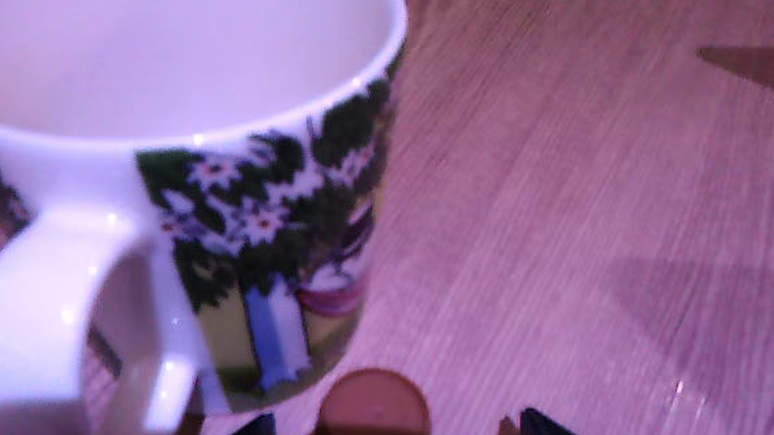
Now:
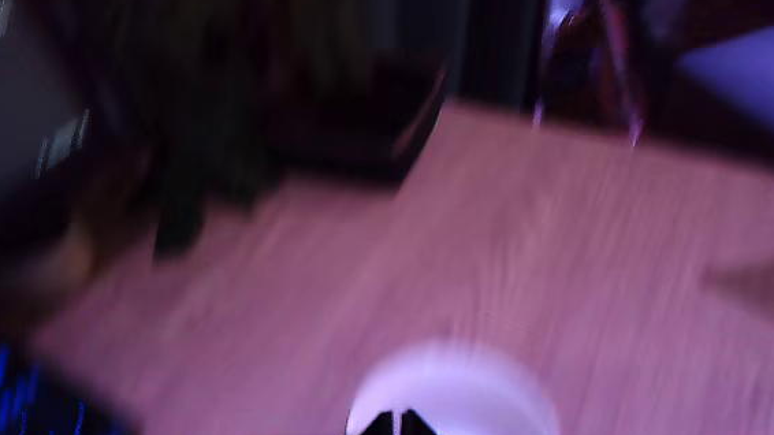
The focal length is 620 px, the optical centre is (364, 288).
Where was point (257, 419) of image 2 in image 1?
out of view
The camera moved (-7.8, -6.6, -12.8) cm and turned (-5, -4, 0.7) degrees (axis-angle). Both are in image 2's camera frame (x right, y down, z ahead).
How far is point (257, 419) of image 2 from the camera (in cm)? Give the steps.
In image 1: out of view, so can't triangulate
Depth ≈ 29.2 cm
